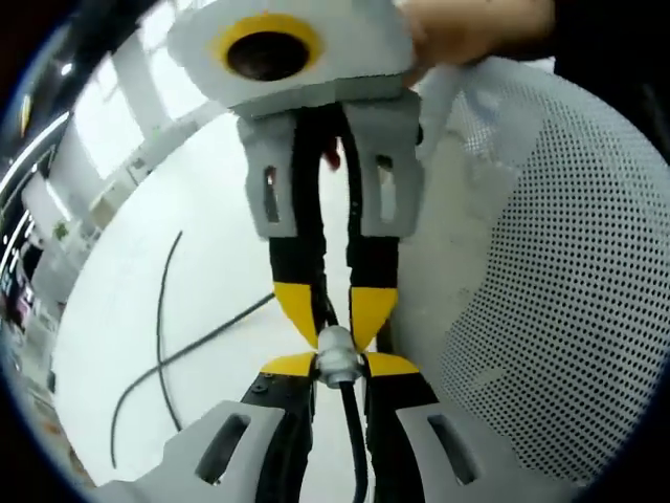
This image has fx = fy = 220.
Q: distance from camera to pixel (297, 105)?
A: Approx. 8.0 cm.
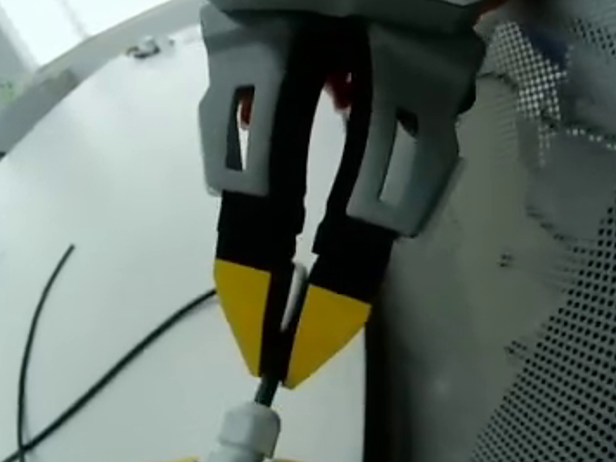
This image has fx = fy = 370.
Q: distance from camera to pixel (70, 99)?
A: Approx. 123.4 cm.
